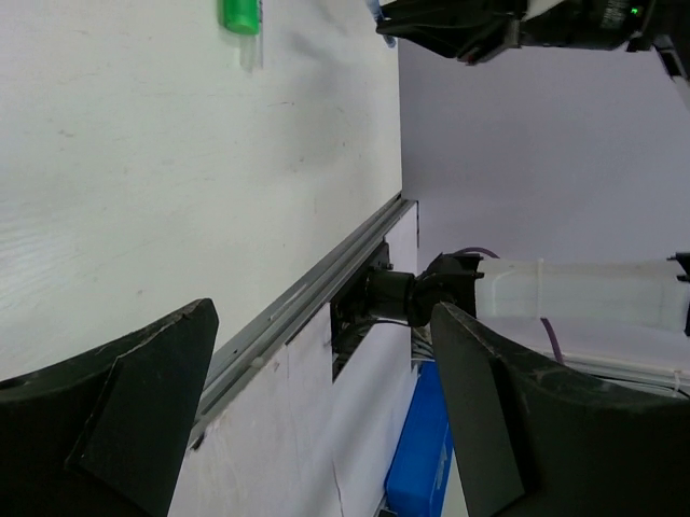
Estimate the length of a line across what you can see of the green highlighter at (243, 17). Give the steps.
True size ≈ 2.6 cm
Endpoints: (221, 17), (259, 17)
Size in pixels = 259 - 221 = 38 px
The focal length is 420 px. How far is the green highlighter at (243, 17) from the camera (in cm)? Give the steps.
Distance = focal length · true size / size in pixels = 420 · 2.6 / 38 = 28.7 cm
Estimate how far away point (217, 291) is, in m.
0.291
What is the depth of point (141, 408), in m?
0.096
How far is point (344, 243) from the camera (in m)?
0.495
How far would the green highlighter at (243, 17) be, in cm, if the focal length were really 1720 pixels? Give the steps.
Distance = focal length · true size / size in pixels = 1720 · 2.6 / 38 = 117.7 cm
